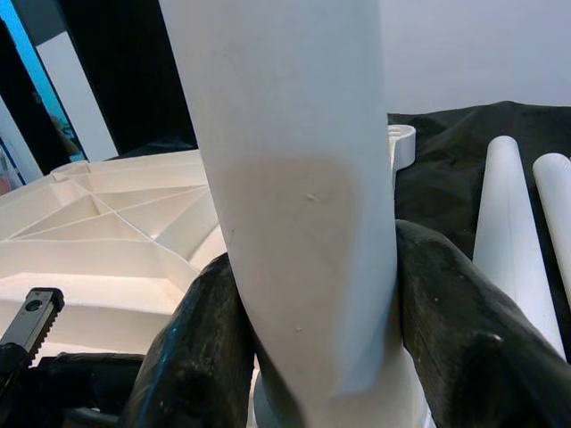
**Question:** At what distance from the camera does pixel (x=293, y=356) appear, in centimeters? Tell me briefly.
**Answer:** Pixel (x=293, y=356) sits 7.0 cm from the camera.

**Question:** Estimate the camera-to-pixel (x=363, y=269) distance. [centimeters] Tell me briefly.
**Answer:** The distance from the camera to pixel (x=363, y=269) is 6.4 cm.

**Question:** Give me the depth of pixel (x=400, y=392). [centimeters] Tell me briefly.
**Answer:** Pixel (x=400, y=392) appears at a camera distance of 7.8 cm.

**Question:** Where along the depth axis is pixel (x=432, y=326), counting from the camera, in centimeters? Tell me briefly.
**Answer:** The distance from the camera to pixel (x=432, y=326) is 6.1 cm.

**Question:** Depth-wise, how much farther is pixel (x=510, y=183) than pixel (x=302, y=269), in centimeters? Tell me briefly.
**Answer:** The range offset of pixel (x=510, y=183) beyond pixel (x=302, y=269) is 21.7 cm.

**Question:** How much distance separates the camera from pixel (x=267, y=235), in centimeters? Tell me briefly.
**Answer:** Measured from the camera, pixel (x=267, y=235) is 6.2 cm away.

